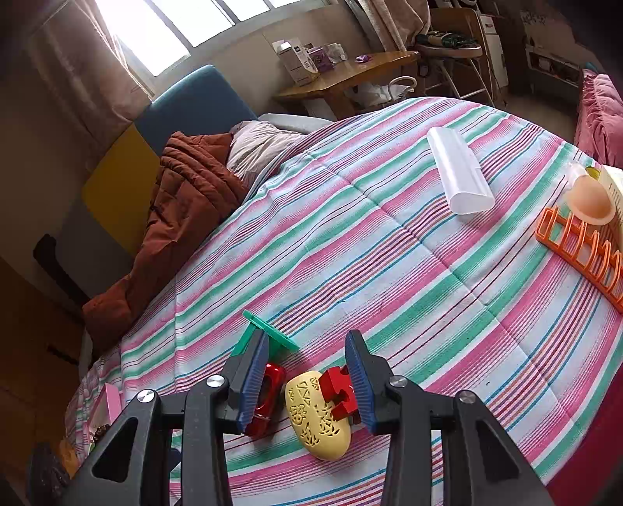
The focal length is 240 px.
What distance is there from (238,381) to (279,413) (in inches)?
5.42

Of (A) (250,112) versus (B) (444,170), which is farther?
(A) (250,112)

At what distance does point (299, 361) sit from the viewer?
20.6 centimetres

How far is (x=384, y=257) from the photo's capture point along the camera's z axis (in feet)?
0.73

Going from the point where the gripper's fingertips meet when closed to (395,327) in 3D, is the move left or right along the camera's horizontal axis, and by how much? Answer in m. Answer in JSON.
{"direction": "right", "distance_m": 0.071}

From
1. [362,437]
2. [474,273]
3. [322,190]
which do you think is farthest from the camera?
[322,190]

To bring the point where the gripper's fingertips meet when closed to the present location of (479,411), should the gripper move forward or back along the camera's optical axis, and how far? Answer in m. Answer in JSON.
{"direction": "back", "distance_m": 0.074}

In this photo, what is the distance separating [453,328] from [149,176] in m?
0.96

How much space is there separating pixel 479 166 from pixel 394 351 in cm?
22.0

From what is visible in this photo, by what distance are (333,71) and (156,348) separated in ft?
3.71

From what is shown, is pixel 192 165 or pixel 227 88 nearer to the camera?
pixel 192 165

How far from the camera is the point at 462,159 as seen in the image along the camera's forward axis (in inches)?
8.05

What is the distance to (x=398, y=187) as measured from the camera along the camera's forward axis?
262 millimetres

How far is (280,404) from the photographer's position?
188mm

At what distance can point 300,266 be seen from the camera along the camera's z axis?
0.26m

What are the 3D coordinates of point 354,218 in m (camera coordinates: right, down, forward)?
(0.056, -0.061, 0.269)

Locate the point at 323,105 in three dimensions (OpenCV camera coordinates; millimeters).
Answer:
(80, -758, 901)

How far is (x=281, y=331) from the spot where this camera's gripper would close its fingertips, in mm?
110

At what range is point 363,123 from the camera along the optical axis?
38.5 centimetres

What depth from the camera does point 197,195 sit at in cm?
39.7

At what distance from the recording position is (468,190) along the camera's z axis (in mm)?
180

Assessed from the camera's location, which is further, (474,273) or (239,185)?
(239,185)

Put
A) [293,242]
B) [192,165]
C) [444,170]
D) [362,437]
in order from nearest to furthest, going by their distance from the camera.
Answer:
[362,437] → [444,170] → [293,242] → [192,165]

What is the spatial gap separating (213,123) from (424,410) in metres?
0.94

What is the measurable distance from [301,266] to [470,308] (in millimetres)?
177

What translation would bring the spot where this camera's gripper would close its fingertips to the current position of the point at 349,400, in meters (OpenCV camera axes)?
(0.027, 0.049, 0.011)

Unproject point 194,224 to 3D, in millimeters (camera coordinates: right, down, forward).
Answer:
(-199, -83, 386)
